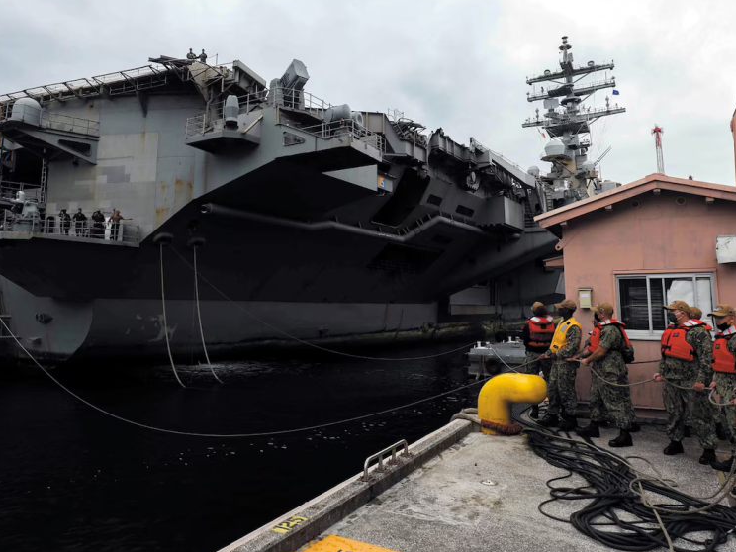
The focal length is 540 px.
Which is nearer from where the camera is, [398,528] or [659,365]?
[398,528]

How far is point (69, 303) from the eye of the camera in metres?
15.2

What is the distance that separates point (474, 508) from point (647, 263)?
14.1ft

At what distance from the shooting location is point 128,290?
49.5 feet

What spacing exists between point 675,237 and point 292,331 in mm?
14622

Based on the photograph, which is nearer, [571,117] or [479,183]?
[479,183]

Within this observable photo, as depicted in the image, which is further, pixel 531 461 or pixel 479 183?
pixel 479 183

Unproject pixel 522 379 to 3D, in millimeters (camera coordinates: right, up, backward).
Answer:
(1655, -1089, -5944)

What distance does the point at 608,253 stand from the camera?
6.99 metres

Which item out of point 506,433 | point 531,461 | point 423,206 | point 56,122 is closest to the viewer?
point 531,461

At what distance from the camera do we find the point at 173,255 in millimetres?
14898

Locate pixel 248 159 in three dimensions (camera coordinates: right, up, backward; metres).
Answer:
(-2.96, 2.90, -13.08)

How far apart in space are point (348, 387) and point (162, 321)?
6000 millimetres

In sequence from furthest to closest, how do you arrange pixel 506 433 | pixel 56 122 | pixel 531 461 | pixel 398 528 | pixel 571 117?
pixel 571 117, pixel 56 122, pixel 506 433, pixel 531 461, pixel 398 528

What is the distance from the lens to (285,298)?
734 inches

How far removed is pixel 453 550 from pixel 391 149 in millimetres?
14356

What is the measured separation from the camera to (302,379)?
50.9 feet

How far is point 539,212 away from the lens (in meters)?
28.1

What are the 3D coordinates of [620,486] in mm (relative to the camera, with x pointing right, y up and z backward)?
(1889, -1558, -4235)

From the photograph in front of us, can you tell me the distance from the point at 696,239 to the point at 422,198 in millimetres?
13109

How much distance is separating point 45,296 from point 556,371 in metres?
14.6

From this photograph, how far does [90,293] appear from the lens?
14.7 m

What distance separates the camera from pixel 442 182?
1973 cm
